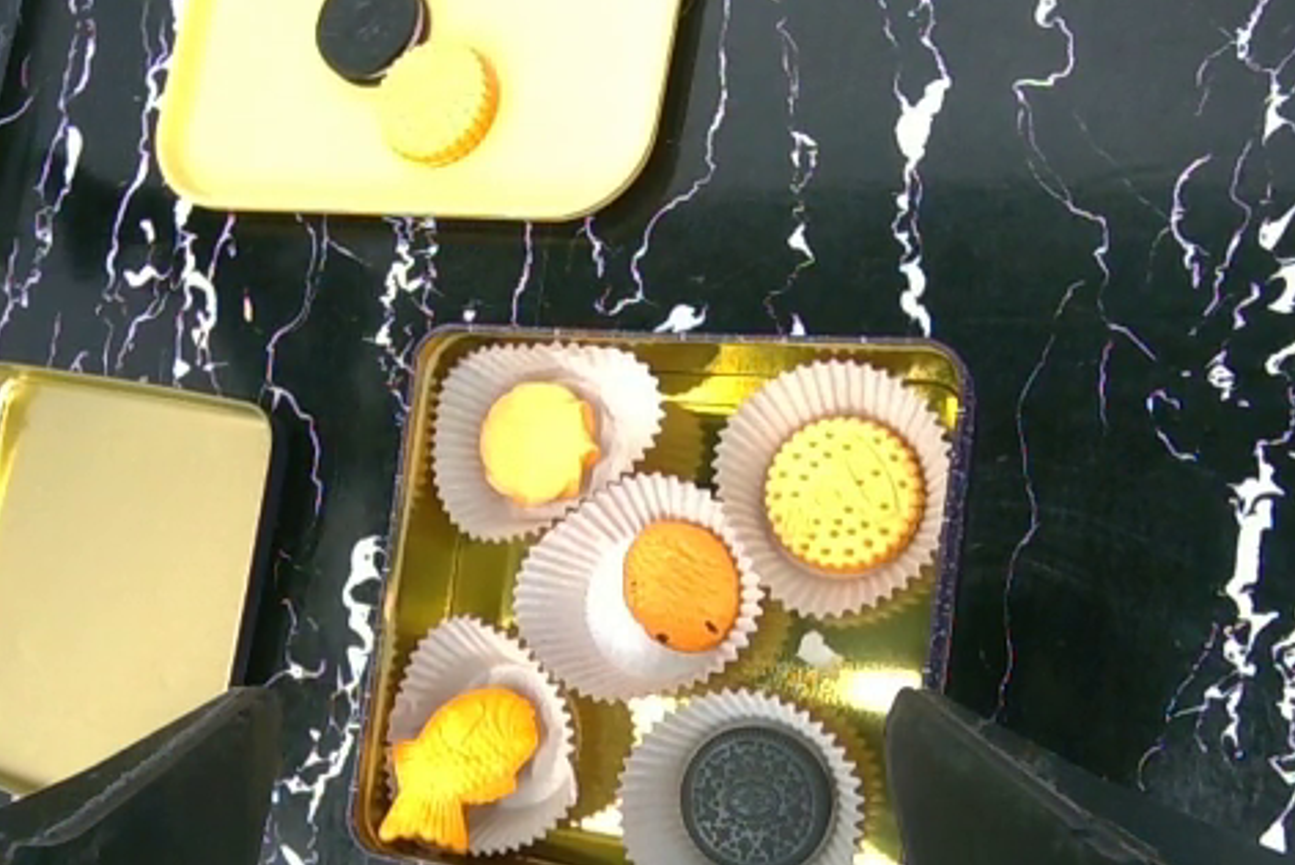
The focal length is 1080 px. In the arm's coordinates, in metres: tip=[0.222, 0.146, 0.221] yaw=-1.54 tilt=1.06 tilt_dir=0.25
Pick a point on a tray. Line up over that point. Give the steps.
Tray: pixel (569, 1)
Going straight down, the gripper lands at: (813, 726)
Error right in the image ≈ -0.081 m
Error up in the image ≈ 0.267 m
Image right, in the arm's axes = (cos(yaw), sin(yaw)) = (cos(-1.54), sin(-1.54)) = (0.031, -1.000)
Image up, in the arm's axes = (-sin(yaw), cos(yaw)) = (1.000, 0.031)
Move = error right * image right + error up * image up = -0.081 * (0.031, -1.000) + 0.267 * (1.000, 0.031) = (0.264, 0.089) m
Target = tip + move = (0.222, 0.146) + (0.264, 0.089) = (0.486, 0.235) m
Length of the move = sqrt(0.264^2 + 0.089^2) = 0.279 m
Lined up to begin with (within 0.02 m)? 0.279 >= 0.02, so no
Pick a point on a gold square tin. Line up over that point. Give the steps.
Gold square tin: pixel (80, 589)
Going straight down, the gripper lands at: (813, 726)
Error right in the image ≈ -0.309 m
Error up in the image ≈ 0.062 m
Image right, in the arm's axes = (cos(yaw), sin(yaw)) = (cos(-1.54), sin(-1.54)) = (0.031, -1.000)
Image up, in the arm's axes = (-sin(yaw), cos(yaw)) = (1.000, 0.031)
Move = error right * image right + error up * image up = -0.309 * (0.031, -1.000) + 0.062 * (1.000, 0.031) = (0.052, 0.311) m
Target = tip + move = (0.222, 0.146) + (0.052, 0.311) = (0.274, 0.457) m
Length of the move = sqrt(0.052^2 + 0.311^2) = 0.315 m
Lined up to begin with (within 0.02 m)? 0.315 >= 0.02, so no
